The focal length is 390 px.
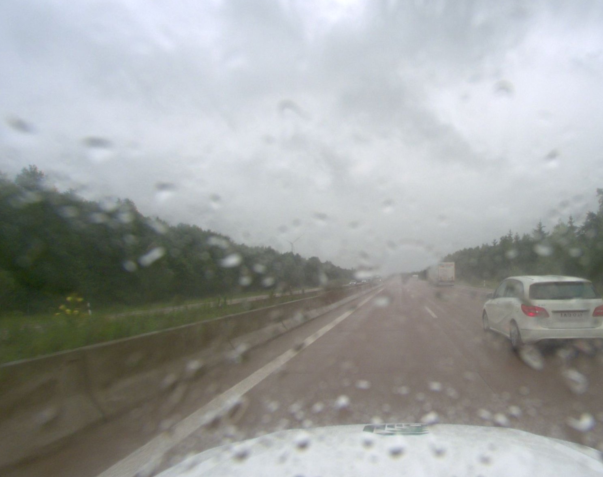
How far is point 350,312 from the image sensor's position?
55.9 feet

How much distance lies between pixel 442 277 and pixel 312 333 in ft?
164

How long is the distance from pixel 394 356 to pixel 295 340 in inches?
120

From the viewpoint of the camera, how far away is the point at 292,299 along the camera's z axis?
579 inches

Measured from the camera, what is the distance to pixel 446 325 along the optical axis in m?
11.4

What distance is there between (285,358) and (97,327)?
324 centimetres

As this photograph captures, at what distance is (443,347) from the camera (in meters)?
7.74

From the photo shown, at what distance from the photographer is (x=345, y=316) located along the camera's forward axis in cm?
1519

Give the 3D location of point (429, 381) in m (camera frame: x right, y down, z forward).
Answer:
(1.87, 2.04, 5.31)

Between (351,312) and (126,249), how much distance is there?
190 feet

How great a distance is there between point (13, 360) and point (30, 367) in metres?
0.52

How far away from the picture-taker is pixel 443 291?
55.9 m

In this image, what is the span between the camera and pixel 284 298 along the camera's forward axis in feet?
42.6

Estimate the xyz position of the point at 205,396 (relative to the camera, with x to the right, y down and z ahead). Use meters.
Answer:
(-1.18, 2.04, 5.37)

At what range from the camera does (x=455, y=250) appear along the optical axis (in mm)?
55956

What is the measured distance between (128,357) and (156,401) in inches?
25.7

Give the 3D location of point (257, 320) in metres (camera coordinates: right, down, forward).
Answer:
(-0.94, 1.94, 9.70)

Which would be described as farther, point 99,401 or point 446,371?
point 446,371

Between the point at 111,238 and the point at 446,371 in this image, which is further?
the point at 111,238

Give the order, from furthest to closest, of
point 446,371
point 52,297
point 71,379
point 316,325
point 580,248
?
point 52,297 → point 580,248 → point 316,325 → point 446,371 → point 71,379

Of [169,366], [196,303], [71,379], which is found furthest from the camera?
[196,303]

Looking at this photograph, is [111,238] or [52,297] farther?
[111,238]

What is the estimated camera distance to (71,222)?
205 ft
